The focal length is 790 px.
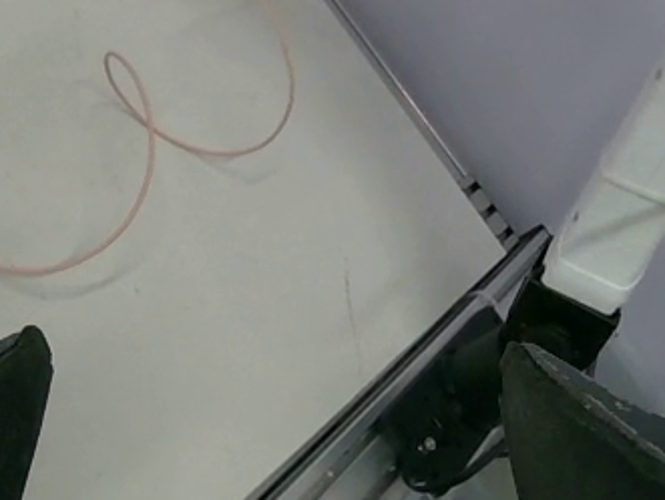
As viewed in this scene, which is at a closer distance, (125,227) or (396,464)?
(125,227)

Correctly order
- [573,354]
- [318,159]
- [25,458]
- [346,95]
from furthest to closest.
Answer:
[346,95]
[318,159]
[573,354]
[25,458]

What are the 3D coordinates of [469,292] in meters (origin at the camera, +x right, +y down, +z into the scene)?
(0.121, 0.038, 0.708)

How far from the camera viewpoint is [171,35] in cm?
61.0

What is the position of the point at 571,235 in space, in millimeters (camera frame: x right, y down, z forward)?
(143, -8, 477)

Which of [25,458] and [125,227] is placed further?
[125,227]

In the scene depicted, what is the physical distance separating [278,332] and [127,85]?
204 mm

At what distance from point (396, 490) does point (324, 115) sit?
327mm

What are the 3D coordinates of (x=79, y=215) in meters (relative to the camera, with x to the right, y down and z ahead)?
(-0.154, -0.021, 0.472)

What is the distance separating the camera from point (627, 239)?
467 mm

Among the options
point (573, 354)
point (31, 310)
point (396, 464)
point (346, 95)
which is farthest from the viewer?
point (346, 95)

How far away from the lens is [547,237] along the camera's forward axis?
0.847 m

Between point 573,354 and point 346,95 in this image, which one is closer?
point 573,354

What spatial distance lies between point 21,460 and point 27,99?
0.404 m

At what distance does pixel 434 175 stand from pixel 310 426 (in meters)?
0.334

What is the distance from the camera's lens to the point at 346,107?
721 mm

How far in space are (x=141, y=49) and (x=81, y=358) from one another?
259 millimetres

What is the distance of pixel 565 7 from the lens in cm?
75.3

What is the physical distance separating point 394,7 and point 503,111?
16.1 cm

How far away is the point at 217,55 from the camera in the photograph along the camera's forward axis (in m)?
0.636

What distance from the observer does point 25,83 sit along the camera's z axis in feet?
1.622

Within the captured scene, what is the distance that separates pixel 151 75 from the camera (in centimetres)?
57.5

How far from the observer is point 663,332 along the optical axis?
0.814m
